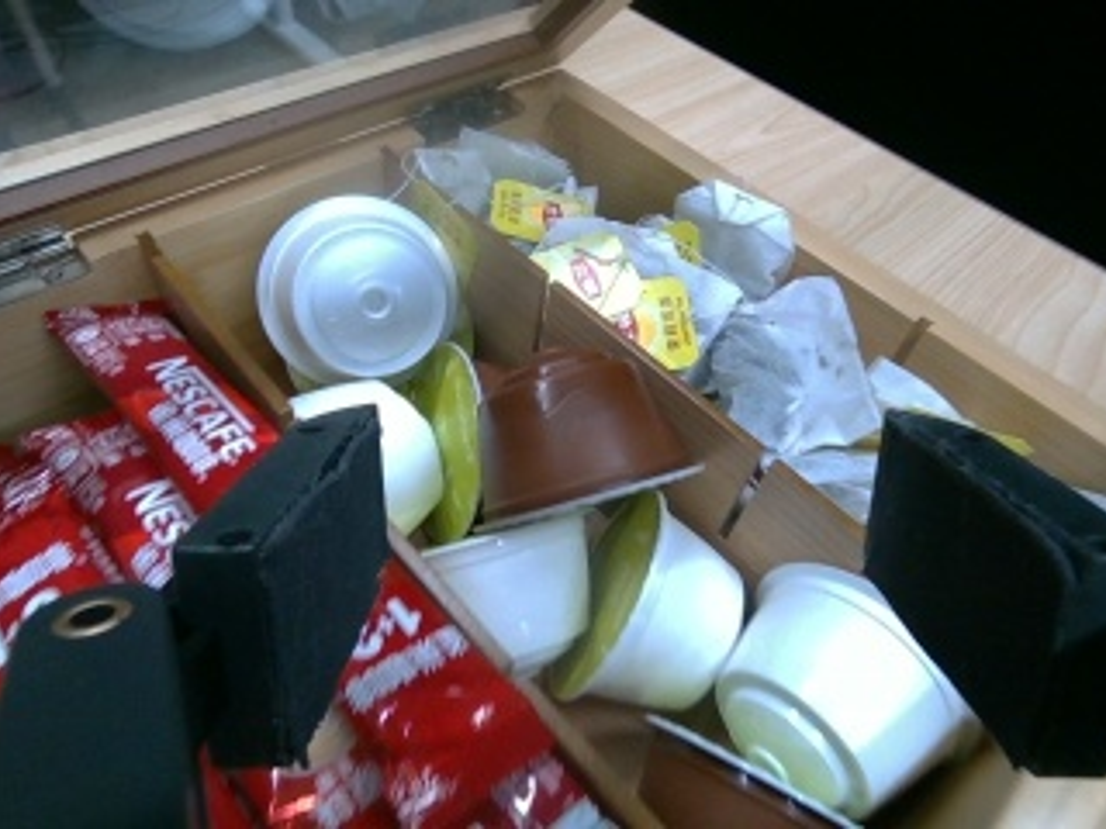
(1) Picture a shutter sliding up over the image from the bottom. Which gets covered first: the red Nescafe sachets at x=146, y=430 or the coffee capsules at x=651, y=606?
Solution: The coffee capsules
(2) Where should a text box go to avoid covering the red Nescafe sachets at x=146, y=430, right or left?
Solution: Right
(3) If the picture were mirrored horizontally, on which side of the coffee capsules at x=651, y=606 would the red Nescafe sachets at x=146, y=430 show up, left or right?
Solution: Right
